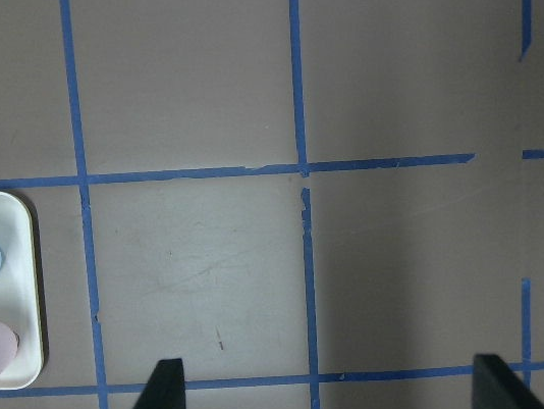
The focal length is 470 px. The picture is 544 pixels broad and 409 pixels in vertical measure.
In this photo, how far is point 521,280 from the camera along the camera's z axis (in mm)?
517

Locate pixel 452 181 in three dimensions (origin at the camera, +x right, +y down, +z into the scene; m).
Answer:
(0.196, -0.025, 0.506)

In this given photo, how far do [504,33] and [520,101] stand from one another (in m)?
0.074

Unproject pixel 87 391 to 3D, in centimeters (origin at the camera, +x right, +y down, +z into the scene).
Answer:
(-21.1, 21.3, 55.0)

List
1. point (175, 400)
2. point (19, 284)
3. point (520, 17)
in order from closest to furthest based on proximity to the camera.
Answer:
1. point (175, 400)
2. point (520, 17)
3. point (19, 284)

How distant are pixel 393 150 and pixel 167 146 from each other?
24.4 cm

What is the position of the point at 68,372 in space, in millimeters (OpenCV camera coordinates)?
(-231, 191, 548)

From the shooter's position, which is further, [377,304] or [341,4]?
[377,304]

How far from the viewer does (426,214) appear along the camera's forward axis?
512 mm

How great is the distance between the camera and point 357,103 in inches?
19.68

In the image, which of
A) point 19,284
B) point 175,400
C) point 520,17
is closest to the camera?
point 175,400

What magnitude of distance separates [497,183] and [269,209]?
9.84 inches

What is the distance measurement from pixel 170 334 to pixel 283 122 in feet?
0.877

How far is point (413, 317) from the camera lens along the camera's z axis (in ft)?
1.726

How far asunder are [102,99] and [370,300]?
0.364 metres

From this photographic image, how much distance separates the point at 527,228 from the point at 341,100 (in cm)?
24.8

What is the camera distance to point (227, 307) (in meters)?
0.533

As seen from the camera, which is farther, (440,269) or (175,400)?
(440,269)

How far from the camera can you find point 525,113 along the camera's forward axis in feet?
1.625

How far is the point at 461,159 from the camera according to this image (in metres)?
0.503

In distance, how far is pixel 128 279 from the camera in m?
0.533

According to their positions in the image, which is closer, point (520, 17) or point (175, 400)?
point (175, 400)

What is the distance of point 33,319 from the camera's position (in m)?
0.536
